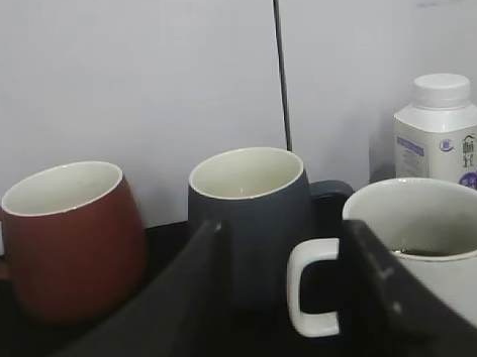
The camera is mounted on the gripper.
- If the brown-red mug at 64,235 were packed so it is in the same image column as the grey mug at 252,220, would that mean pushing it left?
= no
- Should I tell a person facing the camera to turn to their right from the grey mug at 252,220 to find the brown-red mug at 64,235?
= yes
